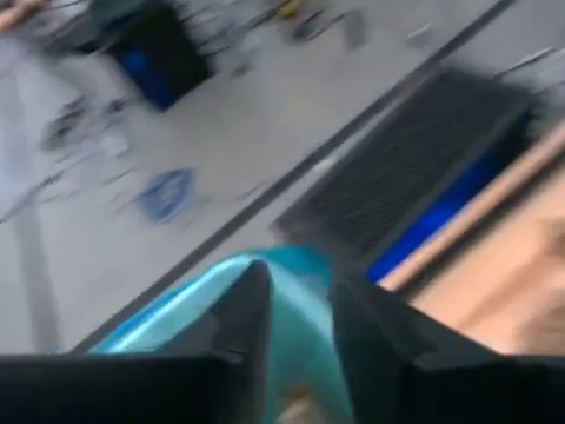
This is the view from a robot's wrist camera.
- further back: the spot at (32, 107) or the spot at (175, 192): The spot at (32, 107).
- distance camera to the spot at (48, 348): 1.67m.
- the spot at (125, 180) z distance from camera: 2.12m.
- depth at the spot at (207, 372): 0.04m.
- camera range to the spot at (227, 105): 2.16m.
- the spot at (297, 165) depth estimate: 1.73m.
